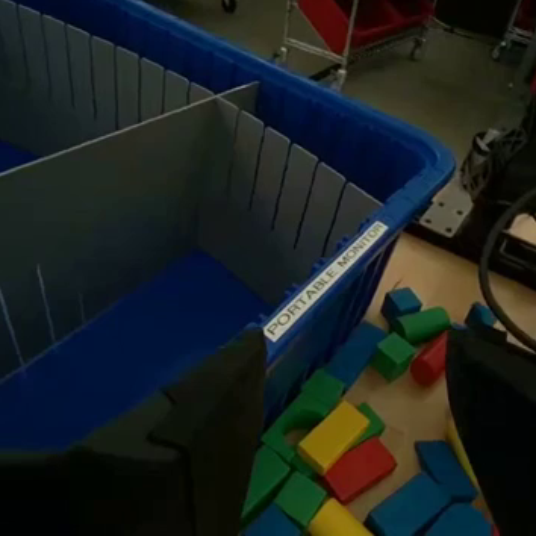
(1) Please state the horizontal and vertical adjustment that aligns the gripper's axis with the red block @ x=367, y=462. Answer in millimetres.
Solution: To line the gripper up with the red block @ x=367, y=462 in its own frame, it should move 31 mm right and 230 mm down.
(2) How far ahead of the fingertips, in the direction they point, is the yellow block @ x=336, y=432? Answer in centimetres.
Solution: 23.4 cm in the pointing direction.
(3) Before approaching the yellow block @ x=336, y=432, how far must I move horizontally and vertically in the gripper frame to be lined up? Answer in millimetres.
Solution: Move the gripper 6 mm right and 208 mm down.
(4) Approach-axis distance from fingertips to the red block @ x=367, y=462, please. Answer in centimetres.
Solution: 22.4 cm from the fingertips.
